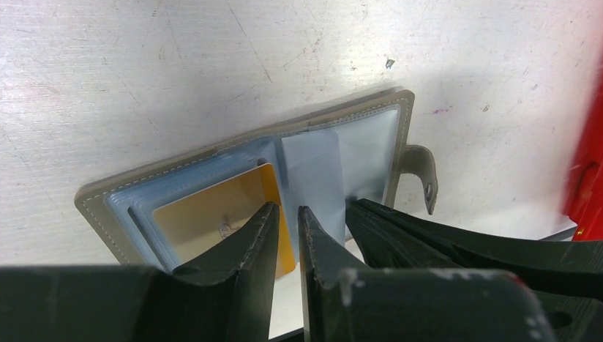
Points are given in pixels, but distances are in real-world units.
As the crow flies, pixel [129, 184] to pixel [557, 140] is 33 cm.
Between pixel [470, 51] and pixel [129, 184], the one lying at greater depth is pixel [470, 51].
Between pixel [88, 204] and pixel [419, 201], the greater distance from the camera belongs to pixel [419, 201].
